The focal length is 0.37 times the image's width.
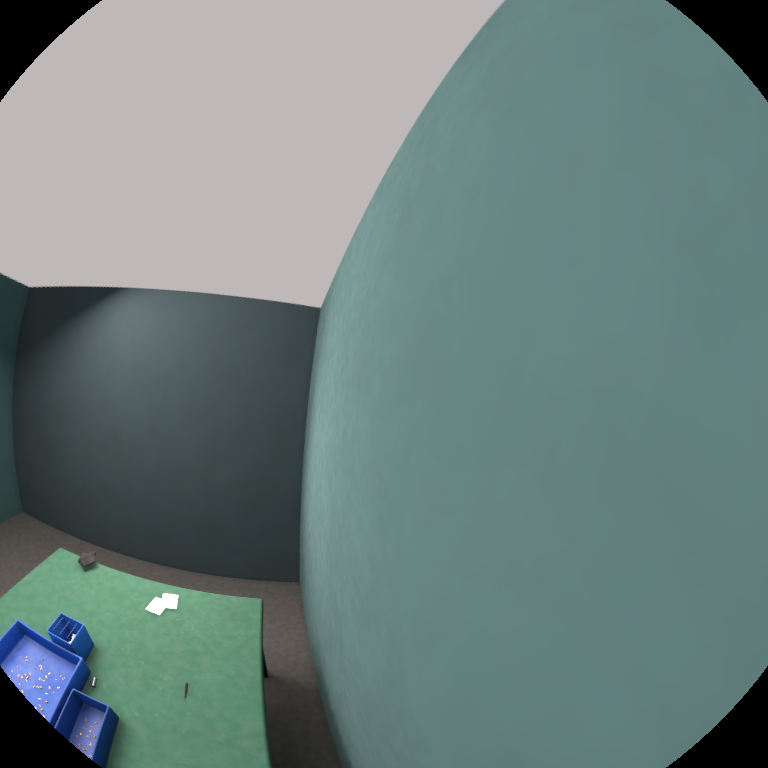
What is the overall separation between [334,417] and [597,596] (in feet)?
3.116

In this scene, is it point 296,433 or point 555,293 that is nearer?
point 555,293

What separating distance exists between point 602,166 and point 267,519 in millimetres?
2733

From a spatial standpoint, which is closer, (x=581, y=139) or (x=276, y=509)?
(x=581, y=139)

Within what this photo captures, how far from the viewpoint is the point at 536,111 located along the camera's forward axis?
16.8cm

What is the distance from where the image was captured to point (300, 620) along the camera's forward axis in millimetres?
1694

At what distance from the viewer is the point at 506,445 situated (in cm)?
21.6

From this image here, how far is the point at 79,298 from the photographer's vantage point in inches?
61.67

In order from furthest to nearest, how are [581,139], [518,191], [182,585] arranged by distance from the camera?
[182,585] → [518,191] → [581,139]

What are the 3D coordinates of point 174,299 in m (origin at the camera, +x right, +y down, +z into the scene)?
(-1.819, -0.734, 1.957)

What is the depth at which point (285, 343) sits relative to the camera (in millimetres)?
2288

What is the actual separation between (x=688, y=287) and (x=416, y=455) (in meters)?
0.340

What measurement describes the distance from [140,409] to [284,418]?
1.343 meters

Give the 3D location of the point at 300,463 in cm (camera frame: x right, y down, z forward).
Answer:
(-70.8, 67.4, 230.4)

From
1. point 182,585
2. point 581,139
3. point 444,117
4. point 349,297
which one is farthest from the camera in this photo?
point 182,585

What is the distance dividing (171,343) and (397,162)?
2.274 meters

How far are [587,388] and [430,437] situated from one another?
8.35 inches

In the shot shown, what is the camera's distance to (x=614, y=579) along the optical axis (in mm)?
98

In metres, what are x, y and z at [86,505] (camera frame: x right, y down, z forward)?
(-2.928, 1.196, 1.536)

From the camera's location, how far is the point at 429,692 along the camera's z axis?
0.211 meters

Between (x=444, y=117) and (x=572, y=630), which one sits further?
(x=444, y=117)

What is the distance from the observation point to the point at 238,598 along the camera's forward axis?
1083mm

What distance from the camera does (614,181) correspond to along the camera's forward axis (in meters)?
0.115
